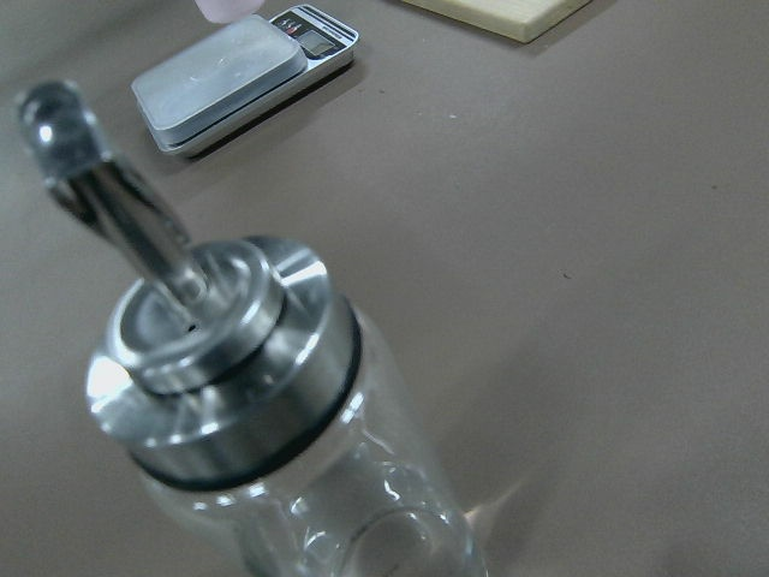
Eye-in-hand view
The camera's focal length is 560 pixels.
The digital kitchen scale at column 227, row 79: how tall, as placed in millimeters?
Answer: about 40 mm
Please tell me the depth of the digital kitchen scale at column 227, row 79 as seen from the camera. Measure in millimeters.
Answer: about 480 mm
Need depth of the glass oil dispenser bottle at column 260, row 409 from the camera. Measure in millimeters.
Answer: about 107 mm
